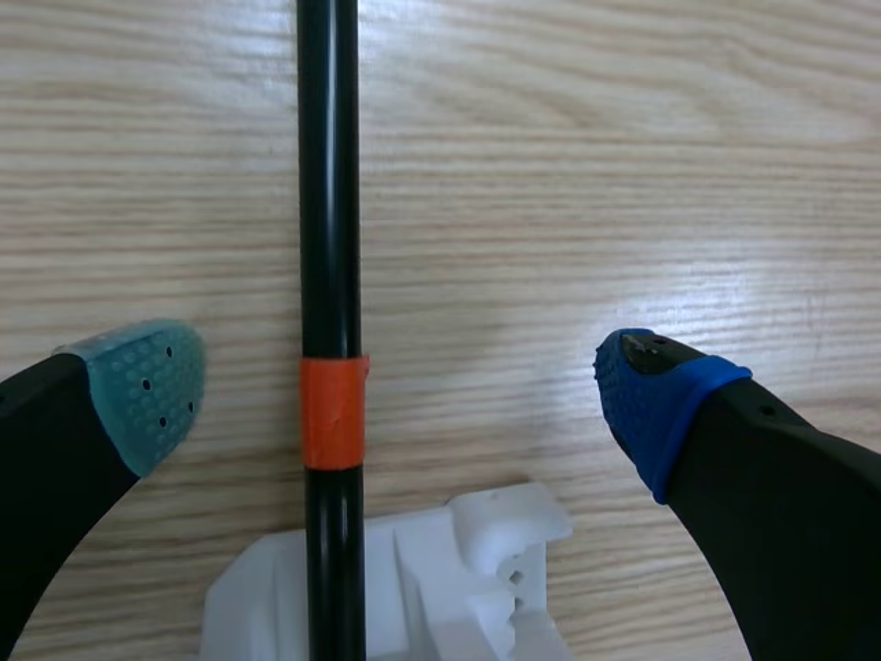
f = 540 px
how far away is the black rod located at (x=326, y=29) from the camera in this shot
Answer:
Its depth is about 100 millimetres.
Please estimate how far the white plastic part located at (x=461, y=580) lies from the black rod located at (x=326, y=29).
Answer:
It's about 119 millimetres.
